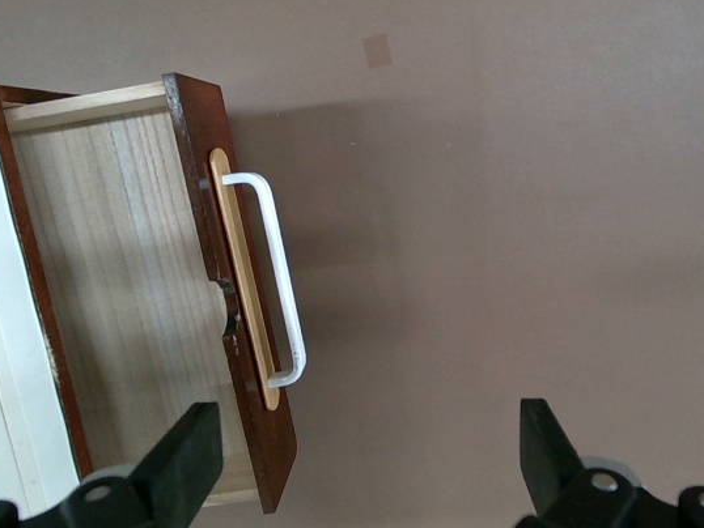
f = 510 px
Operator: I'm aiming for the white handle located at x=283, y=378: left or right from here?
Robot: left
